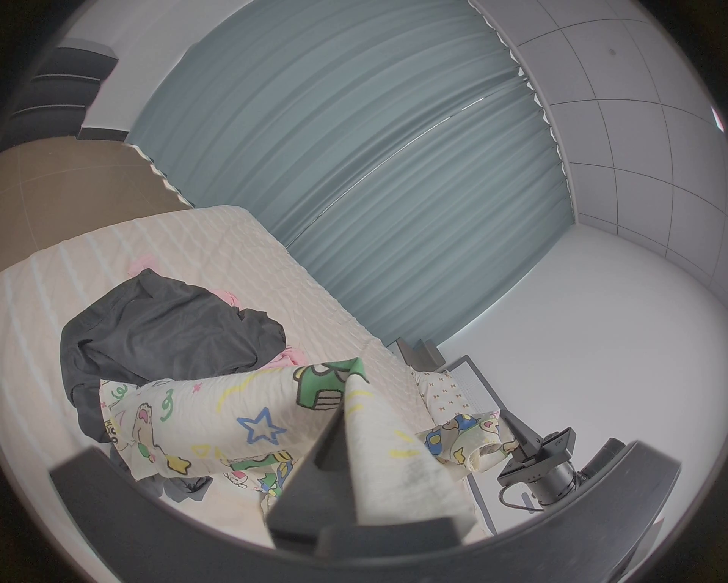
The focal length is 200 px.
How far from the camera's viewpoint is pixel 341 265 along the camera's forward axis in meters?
1.430

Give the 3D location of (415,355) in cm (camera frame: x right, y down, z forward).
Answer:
(52.1, 62.8, 183.7)

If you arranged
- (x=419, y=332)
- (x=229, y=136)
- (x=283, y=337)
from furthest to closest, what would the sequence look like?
(x=419, y=332) → (x=229, y=136) → (x=283, y=337)

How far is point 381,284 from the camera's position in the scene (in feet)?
5.073

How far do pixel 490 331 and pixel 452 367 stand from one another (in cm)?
48.6

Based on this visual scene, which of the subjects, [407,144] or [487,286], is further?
[487,286]

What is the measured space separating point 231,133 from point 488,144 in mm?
1818

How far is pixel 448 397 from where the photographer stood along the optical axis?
1260mm

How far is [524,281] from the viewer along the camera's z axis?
165.1 centimetres

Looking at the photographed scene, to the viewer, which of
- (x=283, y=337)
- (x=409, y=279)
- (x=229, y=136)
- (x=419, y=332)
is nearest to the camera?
(x=283, y=337)

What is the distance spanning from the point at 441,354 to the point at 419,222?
4.182 ft

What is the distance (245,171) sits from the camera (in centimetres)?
103.6

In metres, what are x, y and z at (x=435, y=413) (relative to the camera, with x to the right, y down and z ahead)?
(0.482, 0.802, 1.118)

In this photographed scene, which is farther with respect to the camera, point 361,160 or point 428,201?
point 428,201

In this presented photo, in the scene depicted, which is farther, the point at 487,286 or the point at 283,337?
the point at 487,286

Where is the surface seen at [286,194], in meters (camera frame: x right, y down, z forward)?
(-0.490, -0.626, 1.149)

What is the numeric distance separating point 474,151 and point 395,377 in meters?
1.677

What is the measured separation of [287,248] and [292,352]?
984 mm

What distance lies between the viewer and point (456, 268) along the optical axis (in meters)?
1.571

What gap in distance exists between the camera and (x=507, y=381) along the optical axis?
47.35 inches

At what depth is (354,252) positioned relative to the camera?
1398 mm

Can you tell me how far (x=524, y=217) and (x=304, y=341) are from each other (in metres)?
2.044

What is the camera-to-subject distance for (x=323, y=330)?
83.0 cm
